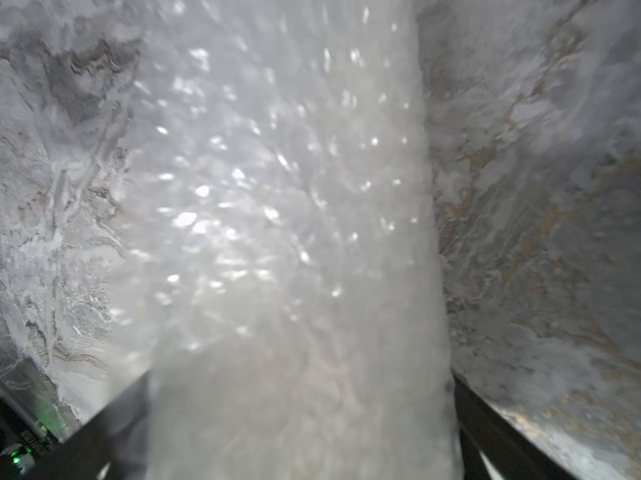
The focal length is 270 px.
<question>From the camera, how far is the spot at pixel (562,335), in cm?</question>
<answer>Approximately 11.1 centimetres.</answer>
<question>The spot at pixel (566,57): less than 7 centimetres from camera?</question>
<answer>No.</answer>
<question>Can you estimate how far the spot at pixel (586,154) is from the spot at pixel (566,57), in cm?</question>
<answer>Straight line: 3.5 centimetres.</answer>
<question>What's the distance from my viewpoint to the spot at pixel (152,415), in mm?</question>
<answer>The spot at pixel (152,415) sits about 86 millimetres away.</answer>
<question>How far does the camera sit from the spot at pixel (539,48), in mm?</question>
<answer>Around 109 millimetres.</answer>
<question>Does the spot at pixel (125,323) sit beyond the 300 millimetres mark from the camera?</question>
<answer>No.</answer>
